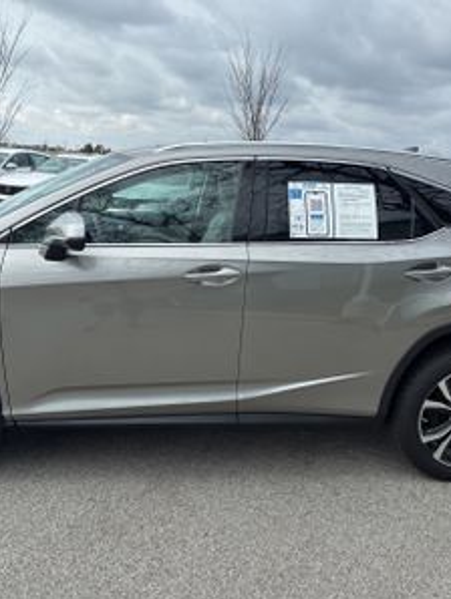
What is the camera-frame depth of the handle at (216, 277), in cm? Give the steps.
Opposite edges: (184, 275), (241, 275)
Physical size across the line of sight ≈ 26.5 cm
Apparent size = 241 - 184 = 57 px
Focal length ≈ 600 px
Distance from the camera = focal length × physical size / apparent size = 600 × 26.5 / 57 = 278.9 cm
